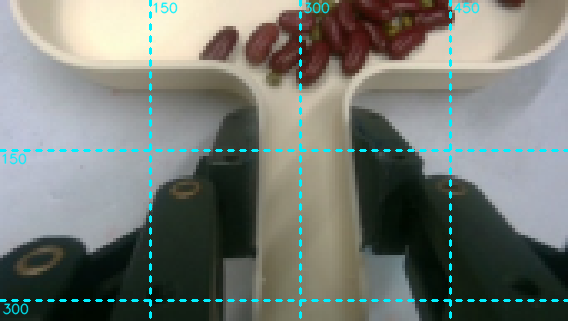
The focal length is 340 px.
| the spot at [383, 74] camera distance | 9.7 centimeters. |
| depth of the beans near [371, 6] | 10.8 centimeters. |
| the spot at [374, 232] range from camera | 8.0 centimeters. |
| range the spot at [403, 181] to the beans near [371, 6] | 6.3 centimeters. |
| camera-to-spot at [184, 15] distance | 11.2 centimeters. |
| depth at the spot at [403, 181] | 7.5 centimeters. |
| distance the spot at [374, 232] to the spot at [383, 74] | 4.5 centimeters. |
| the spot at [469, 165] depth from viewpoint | 11.3 centimeters. |
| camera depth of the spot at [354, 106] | 10.7 centimeters. |
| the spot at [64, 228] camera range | 10.2 centimeters. |
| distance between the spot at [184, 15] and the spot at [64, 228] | 7.6 centimeters. |
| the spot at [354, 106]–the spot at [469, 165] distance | 4.4 centimeters. |
